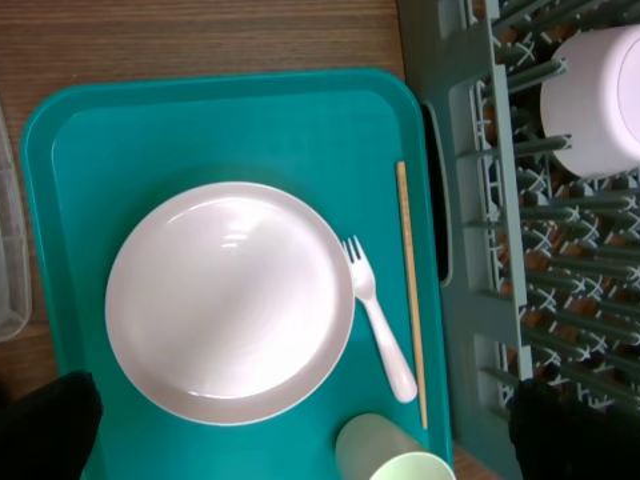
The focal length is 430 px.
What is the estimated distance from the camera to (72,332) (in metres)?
0.310

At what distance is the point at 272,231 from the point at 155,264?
0.092 metres

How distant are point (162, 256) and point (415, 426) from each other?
26.9 centimetres

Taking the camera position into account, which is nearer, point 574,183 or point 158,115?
point 158,115

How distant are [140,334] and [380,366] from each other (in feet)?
0.661

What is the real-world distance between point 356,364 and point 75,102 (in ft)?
0.981

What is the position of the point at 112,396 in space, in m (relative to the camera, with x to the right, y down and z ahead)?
(-0.159, 0.120, 0.326)

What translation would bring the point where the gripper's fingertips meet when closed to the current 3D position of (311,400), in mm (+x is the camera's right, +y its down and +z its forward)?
(-4, 103, 272)

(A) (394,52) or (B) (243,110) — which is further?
(A) (394,52)

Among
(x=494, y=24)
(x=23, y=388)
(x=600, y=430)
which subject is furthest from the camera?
(x=23, y=388)

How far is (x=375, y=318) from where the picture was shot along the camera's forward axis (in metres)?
0.366

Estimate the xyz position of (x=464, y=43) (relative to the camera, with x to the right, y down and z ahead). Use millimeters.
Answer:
(100, -136, 303)

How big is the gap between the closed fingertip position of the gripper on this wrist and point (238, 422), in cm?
26.4

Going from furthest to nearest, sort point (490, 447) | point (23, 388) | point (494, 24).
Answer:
1. point (490, 447)
2. point (23, 388)
3. point (494, 24)

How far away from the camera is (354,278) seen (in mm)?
362

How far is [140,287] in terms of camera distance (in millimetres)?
318

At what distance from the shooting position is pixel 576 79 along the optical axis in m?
0.326

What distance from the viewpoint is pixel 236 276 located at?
13.43 inches

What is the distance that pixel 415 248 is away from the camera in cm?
37.9

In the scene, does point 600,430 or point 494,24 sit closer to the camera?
point 600,430

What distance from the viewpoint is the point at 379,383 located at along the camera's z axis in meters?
0.382

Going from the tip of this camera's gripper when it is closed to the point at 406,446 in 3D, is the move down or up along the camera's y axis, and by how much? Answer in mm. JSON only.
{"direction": "down", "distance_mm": 115}

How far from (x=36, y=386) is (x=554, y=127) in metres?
0.443

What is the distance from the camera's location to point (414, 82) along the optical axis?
36.3cm

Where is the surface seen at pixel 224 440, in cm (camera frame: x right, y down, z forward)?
(-7.8, 16.4, 35.1)

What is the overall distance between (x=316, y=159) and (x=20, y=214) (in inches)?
8.73

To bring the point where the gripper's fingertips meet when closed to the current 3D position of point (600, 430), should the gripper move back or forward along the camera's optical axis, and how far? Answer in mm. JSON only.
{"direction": "back", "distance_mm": 25}
